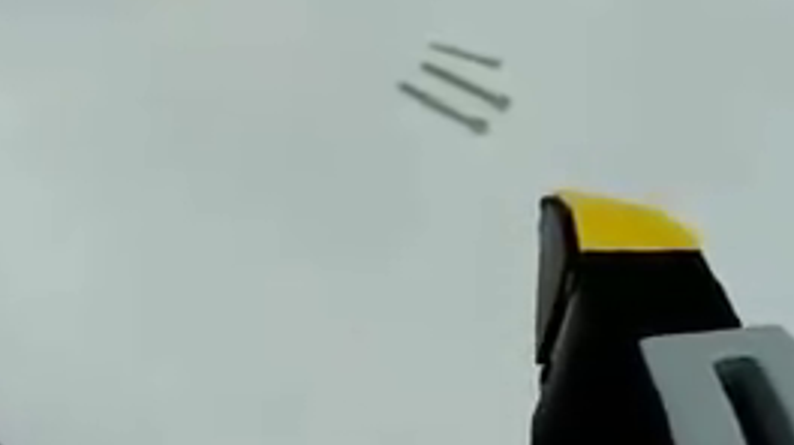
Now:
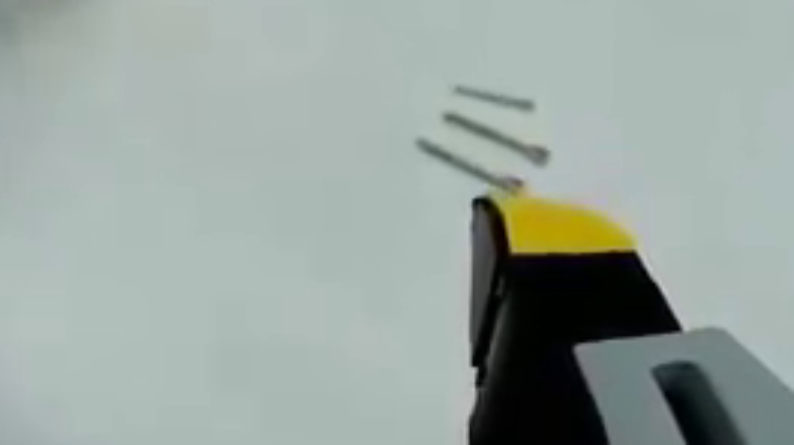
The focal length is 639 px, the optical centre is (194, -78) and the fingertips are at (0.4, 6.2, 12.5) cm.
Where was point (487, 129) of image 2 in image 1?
[458, 79]
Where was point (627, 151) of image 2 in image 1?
[598, 131]
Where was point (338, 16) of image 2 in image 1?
out of view
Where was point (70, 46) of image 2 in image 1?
out of view
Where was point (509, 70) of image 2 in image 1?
[486, 40]
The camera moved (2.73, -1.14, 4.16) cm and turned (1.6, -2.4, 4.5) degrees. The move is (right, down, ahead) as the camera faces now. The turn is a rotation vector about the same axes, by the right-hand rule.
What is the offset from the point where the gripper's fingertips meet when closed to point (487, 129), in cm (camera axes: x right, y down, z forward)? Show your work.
Match in image 1: (458, 79)
Lens distortion: too large to triangulate
Depth by eye ≈ 25.0 cm
Right of the camera ≈ 12.9 cm
Down from the camera ≈ 9.1 cm
From the fingertips = (right, down, depth) − fingertips = (12.9, 9.1, 25.0) − (0.4, 6.2, 12.5) = (12.5, 2.9, 12.5) cm
Is that point where the fingertips would close? no
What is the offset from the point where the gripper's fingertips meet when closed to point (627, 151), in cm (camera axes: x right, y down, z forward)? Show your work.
Match in image 1: (598, 131)
Lens distortion: too large to triangulate
Depth by eye ≈ 21.7 cm
Right of the camera ≈ 18.7 cm
Down from the camera ≈ 9.9 cm
From the fingertips = (right, down, depth) − fingertips = (18.7, 9.9, 21.7) − (0.4, 6.2, 12.5) = (18.3, 3.7, 9.2) cm
Is that point where the fingertips would close? no
